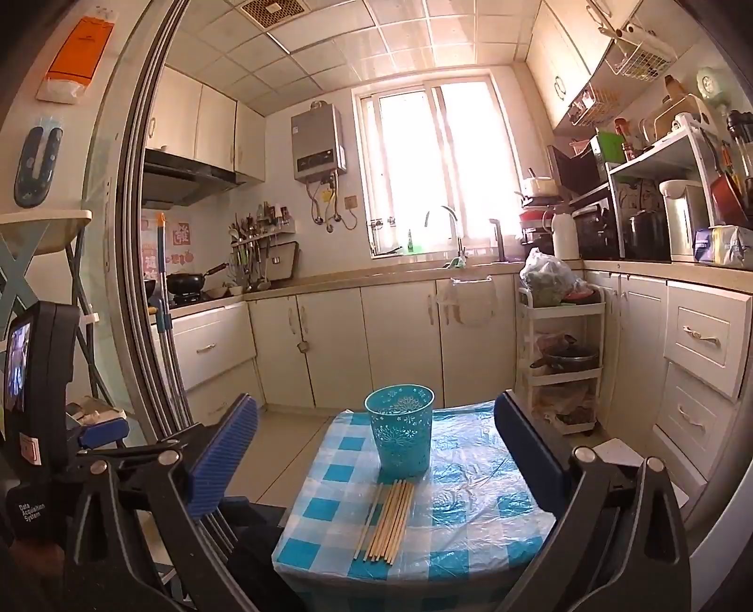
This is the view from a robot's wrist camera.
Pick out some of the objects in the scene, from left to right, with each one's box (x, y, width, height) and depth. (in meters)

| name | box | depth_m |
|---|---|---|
| black range hood | [142, 149, 102, 60] | 1.182 |
| black frying pan | [167, 262, 61, 33] | 1.364 |
| silver water heater | [291, 101, 55, 82] | 1.669 |
| white rolling cart | [516, 284, 90, 151] | 0.978 |
| clear plastic bag | [520, 248, 58, 59] | 0.926 |
| clear plastic bag | [534, 381, 58, 33] | 1.045 |
| white thermos | [550, 213, 30, 47] | 1.141 |

